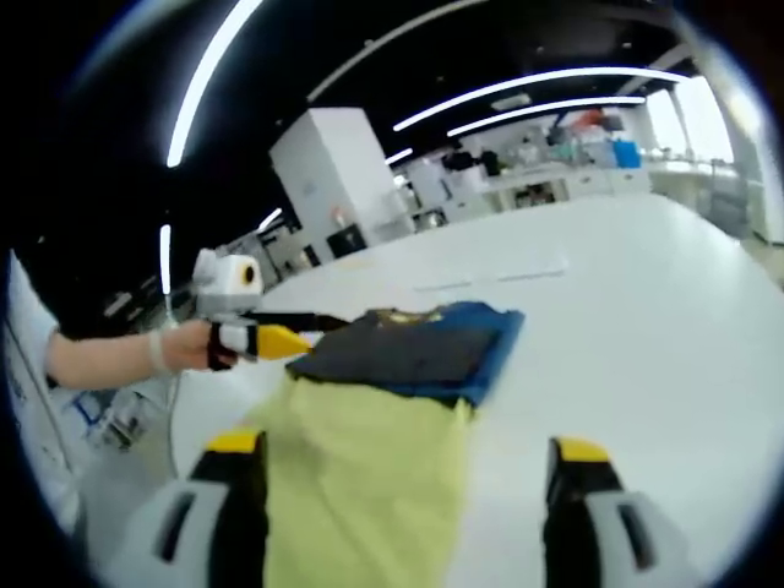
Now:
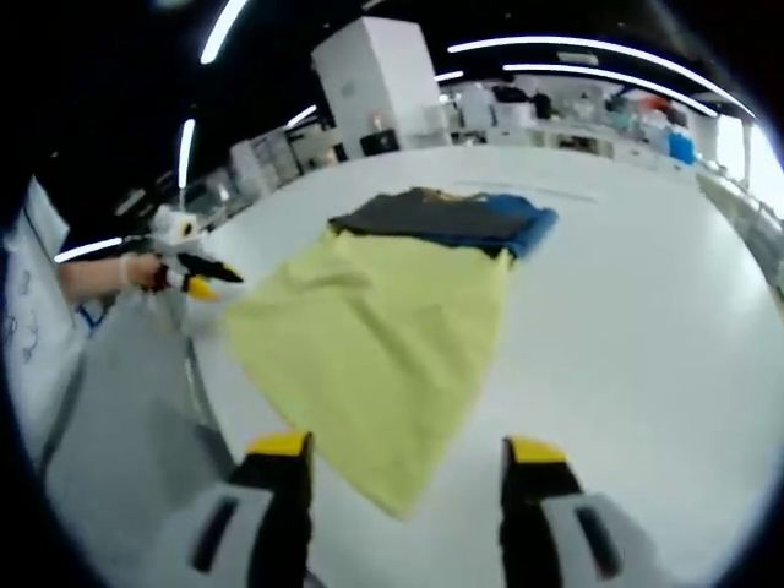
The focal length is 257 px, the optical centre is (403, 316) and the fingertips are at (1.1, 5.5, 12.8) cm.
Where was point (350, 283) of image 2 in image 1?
[307, 456]
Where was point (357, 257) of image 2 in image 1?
[314, 418]
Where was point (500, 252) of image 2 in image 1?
[457, 404]
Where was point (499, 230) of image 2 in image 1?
[455, 368]
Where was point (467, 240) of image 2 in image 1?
[421, 389]
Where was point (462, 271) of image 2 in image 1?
[419, 433]
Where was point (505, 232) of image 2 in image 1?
[462, 369]
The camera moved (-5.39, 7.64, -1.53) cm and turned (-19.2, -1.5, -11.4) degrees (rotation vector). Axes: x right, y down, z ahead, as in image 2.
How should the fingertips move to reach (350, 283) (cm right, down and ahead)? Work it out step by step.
In image 1: (307, 456)
Lens distortion: too large to triangulate
Depth by eye ≈ 27.5 cm
Right of the camera = (x − centre x) × depth ÷ focal length = (350 − 403) × 27.5 ÷ 257 = -5.7 cm
Down from the camera = (y − centre y) × depth ÷ focal length = (283 − 316) × 27.5 ÷ 257 = -3.5 cm
From the fingertips = (right, down, depth) − fingertips = (-5.7, -3.5, 27.5) − (1.1, 5.5, 12.8) = (-6.8, -9.0, 14.7) cm
Between the fingers? no
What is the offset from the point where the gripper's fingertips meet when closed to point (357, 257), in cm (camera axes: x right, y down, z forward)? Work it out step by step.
In image 1: (314, 418)
Lens distortion: too large to triangulate
Depth by eye ≈ 31.7 cm
Right of the camera ≈ -5.9 cm
Down from the camera ≈ -7.4 cm
From the fingertips = (right, down, depth) − fingertips = (-5.9, -7.4, 31.7) − (1.1, 5.5, 12.8) = (-7.0, -12.9, 18.9) cm
Between the fingers? no
